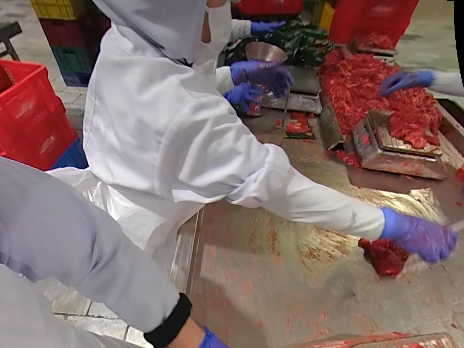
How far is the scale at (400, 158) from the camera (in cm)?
88.9
